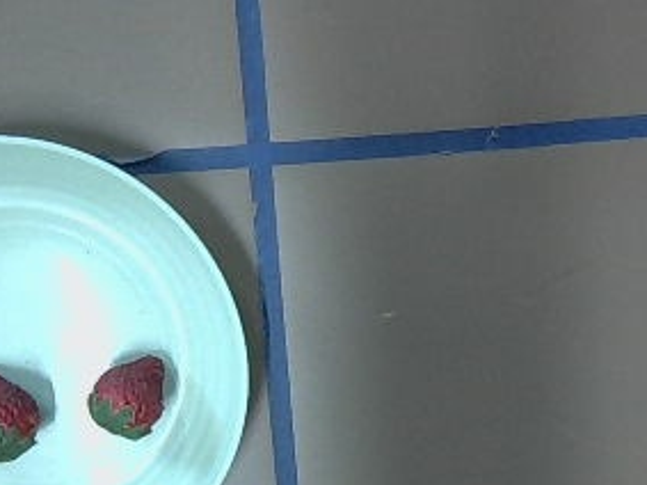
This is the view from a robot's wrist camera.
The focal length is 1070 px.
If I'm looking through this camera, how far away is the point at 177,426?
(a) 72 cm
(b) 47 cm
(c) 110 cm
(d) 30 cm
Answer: b
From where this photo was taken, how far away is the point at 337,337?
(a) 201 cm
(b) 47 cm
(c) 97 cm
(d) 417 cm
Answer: b
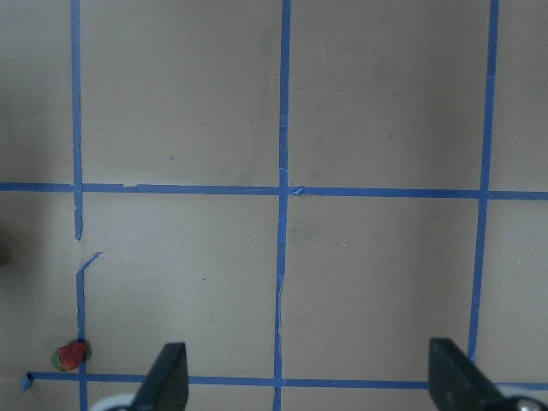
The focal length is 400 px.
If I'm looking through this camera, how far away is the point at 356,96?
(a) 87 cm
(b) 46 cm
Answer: b
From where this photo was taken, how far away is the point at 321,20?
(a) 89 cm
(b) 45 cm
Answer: b
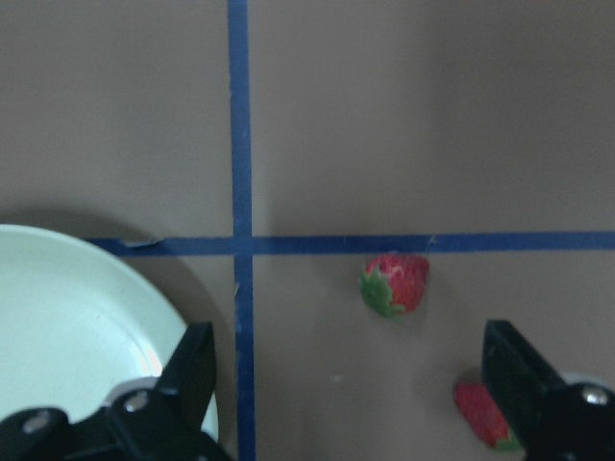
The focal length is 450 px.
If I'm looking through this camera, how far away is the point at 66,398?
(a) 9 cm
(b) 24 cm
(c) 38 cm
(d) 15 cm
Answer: b
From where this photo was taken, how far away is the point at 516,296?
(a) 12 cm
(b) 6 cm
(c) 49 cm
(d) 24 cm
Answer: d
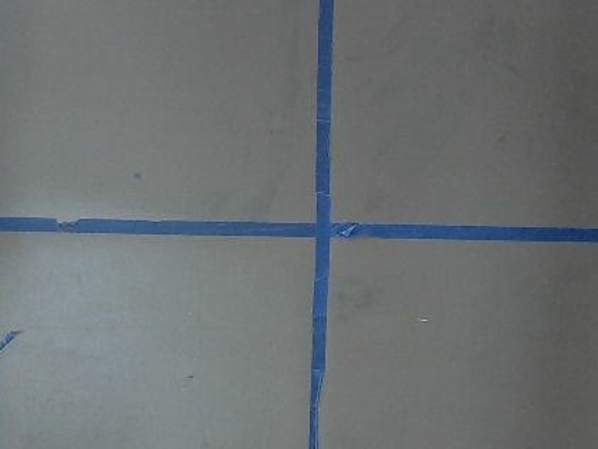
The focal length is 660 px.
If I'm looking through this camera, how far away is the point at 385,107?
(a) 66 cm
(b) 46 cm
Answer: b
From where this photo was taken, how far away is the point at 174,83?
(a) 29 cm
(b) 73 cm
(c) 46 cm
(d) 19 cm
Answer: c
